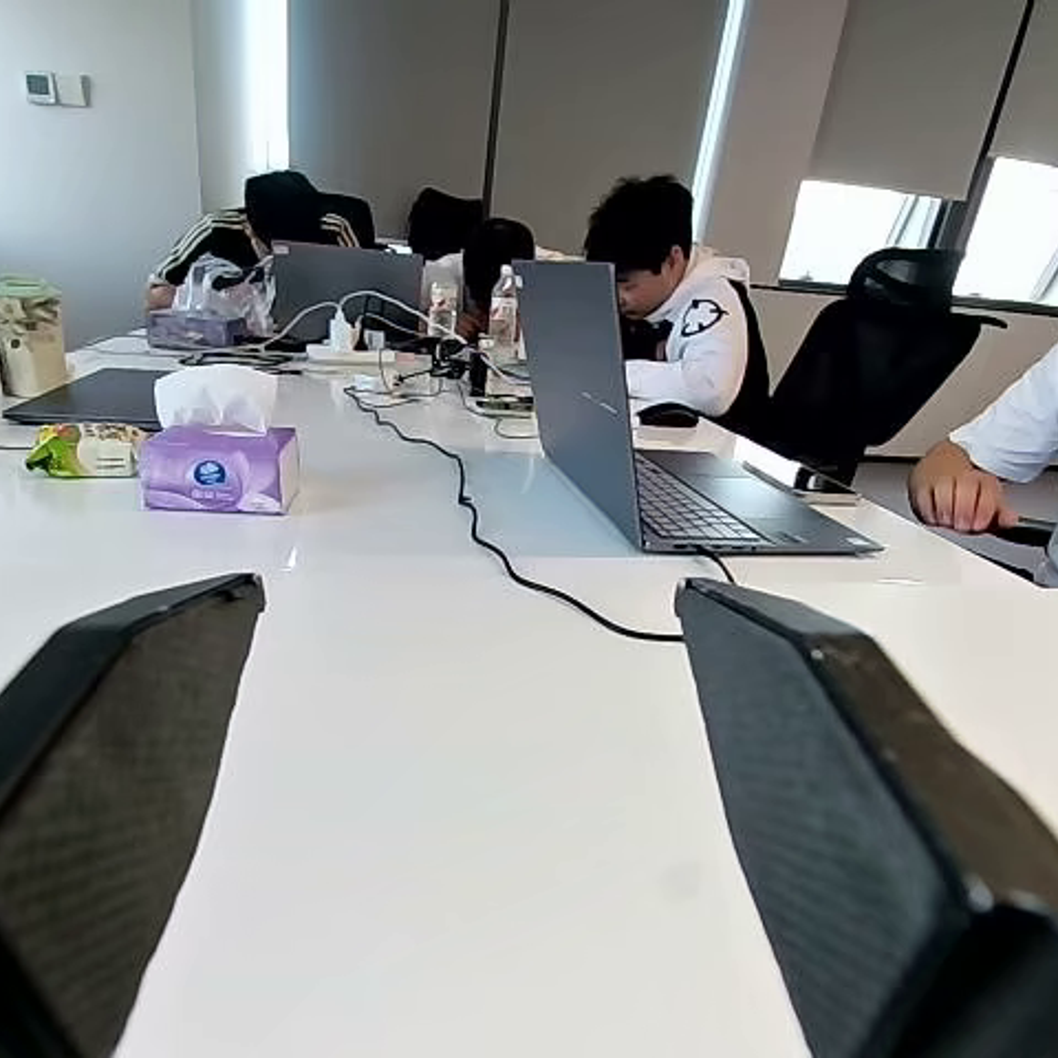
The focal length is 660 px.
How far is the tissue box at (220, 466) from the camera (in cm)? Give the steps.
True size ~ 7.3 cm
Edges: (219, 510), (221, 430)
Size in the image = sqrt((221 - 219)**2 + (510 - 430)**2) = 80 px
Distance = focal length * true size / size in the image = 660 * 7.3 / 80 = 60.2 cm
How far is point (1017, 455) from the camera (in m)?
1.008
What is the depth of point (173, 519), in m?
0.597
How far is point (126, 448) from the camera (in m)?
0.666
